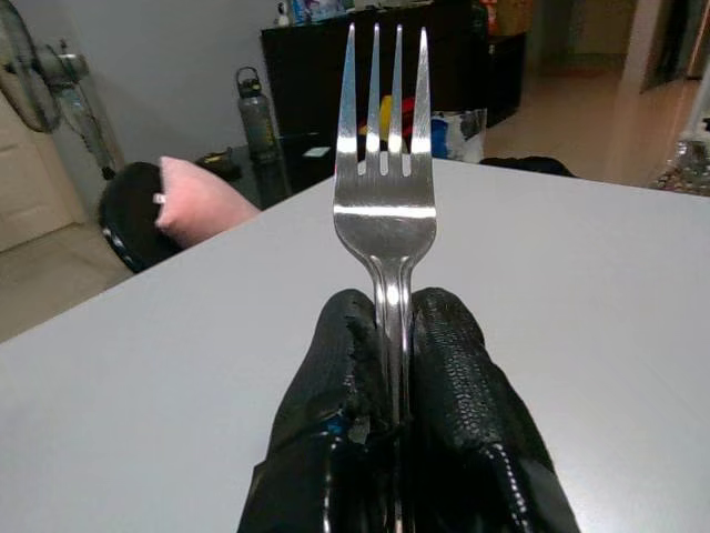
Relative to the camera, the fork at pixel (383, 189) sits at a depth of 0.120 metres.
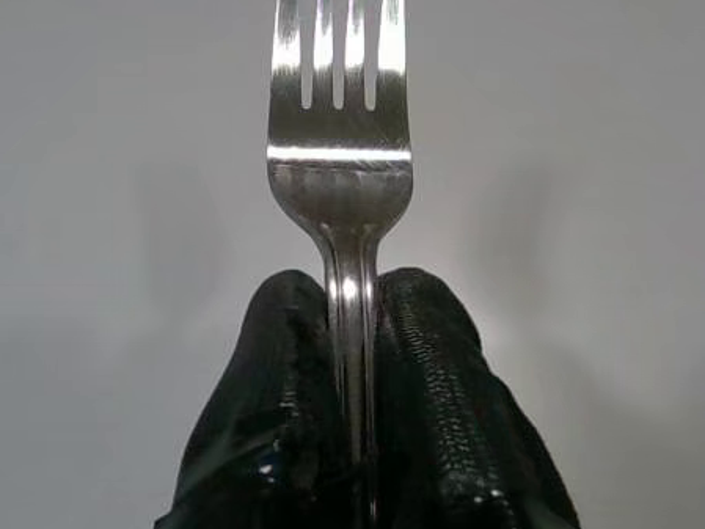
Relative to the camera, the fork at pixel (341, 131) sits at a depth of 0.114 metres.
